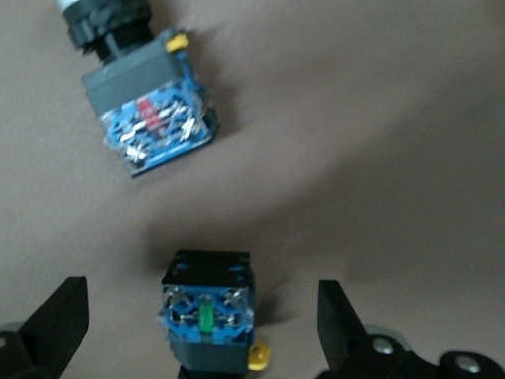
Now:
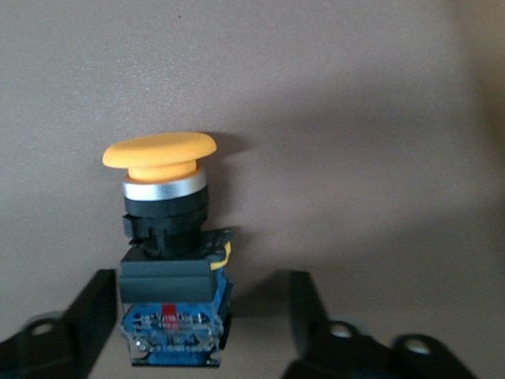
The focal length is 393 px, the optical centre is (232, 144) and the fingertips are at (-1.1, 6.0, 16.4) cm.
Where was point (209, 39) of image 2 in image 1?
out of view
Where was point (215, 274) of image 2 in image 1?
[177, 61]
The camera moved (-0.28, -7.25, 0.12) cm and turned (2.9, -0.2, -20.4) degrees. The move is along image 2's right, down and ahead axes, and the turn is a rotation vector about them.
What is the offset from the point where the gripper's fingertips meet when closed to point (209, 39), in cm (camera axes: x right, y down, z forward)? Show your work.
In image 1: out of view, so can't triangulate
Estimated depth ≈ 15.0 cm
Right of the camera = (x - centre x) × depth / focal length = (209 - 232) × 15.0 / 393 = -0.9 cm
Down from the camera = (y - centre y) × depth / focal length = (39 - 144) × 15.0 / 393 = -4.0 cm
Offset = (right, down, depth) - fingertips = (-0.9, -4.0, 15.0) - (-1.1, 6.0, 16.4) = (0.2, -10.0, -1.4) cm
Between the fingers? no
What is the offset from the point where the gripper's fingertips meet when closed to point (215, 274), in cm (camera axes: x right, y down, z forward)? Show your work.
In image 1: (177, 61)
Lens distortion: small
With the camera's turn undone = (177, 61) rotated by (-2.9, 0.2, 20.4) degrees = (207, 68)
Parallax in y = 68 - 274 = -206 px
Pixels from centre = 68 - 144 = -76 px
Depth = (focal length × move down - pixels from centre × move ahead) / parallax = (393 × (-7.25) - (-76) × 0.12) / (-206) = (-2849.25 - (-9.12)) / (-206) = -2840.13 / (-206) = 13.8 cm
Right of the camera = (x - centre x) × depth / focal length = (215 - 232) × 13.8 / 393 = -0.6 cm
Down from the camera = (y - centre y) × depth / focal length = (274 - 144) × 13.8 / 393 = 4.6 cm
Offset = (right, down, depth) - fingertips = (-0.6, 4.6, 13.8) - (-1.1, 6.0, 16.4) = (0.5, -1.4, -2.6) cm
Between the fingers? maybe
